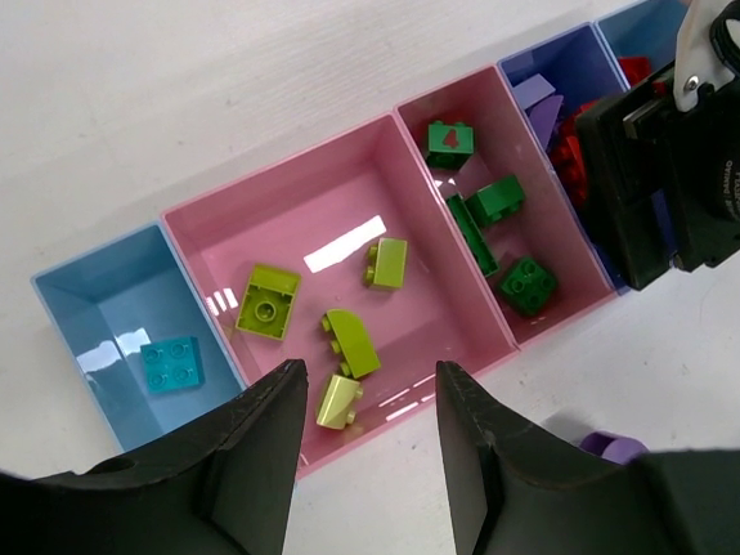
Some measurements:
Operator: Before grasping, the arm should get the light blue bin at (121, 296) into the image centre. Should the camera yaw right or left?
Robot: left
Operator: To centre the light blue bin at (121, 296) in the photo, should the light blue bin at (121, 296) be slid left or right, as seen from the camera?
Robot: right
